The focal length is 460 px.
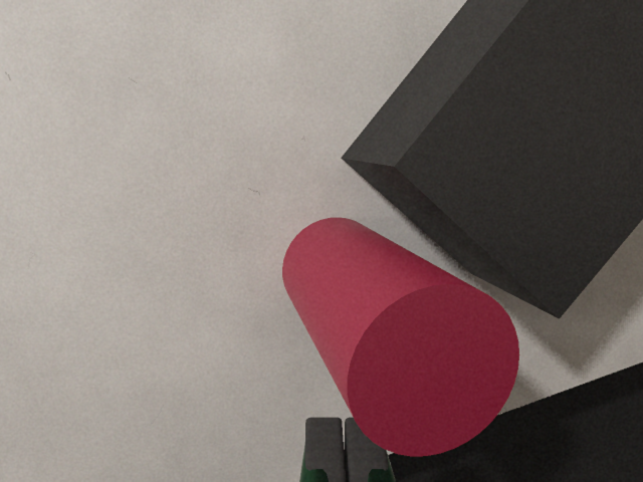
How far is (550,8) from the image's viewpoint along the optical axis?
0.302 feet

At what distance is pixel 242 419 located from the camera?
0.449 feet

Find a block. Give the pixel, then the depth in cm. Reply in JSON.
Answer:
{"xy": [550, 132], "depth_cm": 9.8}

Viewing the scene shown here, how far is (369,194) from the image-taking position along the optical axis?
0.430 ft

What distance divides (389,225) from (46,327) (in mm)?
97

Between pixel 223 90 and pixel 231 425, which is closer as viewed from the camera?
pixel 223 90

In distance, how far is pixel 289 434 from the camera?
142 millimetres

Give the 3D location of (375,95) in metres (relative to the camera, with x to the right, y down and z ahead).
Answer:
(0.015, -0.040, 0.125)

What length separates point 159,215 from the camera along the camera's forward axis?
118mm

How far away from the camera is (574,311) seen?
0.521ft

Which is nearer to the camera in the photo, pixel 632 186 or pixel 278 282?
pixel 632 186

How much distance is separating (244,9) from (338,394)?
4.42 inches

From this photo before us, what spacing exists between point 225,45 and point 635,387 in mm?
240

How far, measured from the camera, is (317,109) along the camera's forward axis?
12.2 cm

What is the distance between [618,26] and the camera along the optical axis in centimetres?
9.7

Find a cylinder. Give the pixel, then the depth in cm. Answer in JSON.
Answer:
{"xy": [401, 337], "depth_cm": 7.2}

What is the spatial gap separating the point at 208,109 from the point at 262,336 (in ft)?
0.212

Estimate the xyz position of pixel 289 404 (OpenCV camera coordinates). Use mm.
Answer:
(-10, 50, 140)
